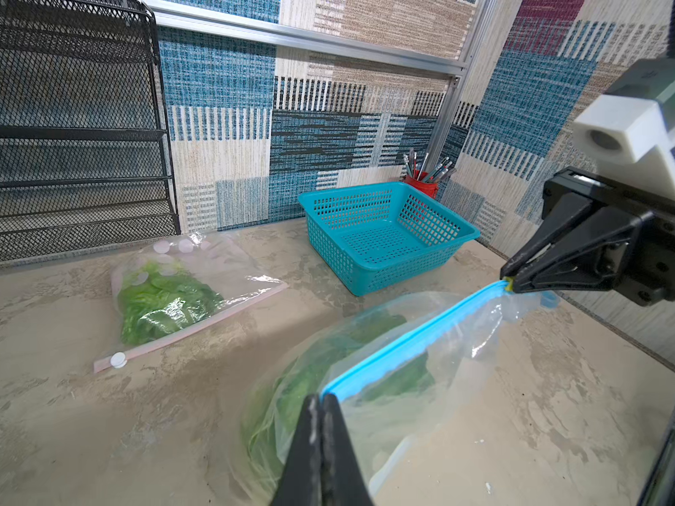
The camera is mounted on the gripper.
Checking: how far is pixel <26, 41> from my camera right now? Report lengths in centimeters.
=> 35.0
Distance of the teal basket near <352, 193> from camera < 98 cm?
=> Yes.
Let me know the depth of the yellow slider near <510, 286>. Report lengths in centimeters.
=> 23.2
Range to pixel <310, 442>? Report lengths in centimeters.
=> 7.2
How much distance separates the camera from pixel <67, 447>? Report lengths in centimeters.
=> 29.3
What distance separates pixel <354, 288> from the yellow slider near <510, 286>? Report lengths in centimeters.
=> 33.3
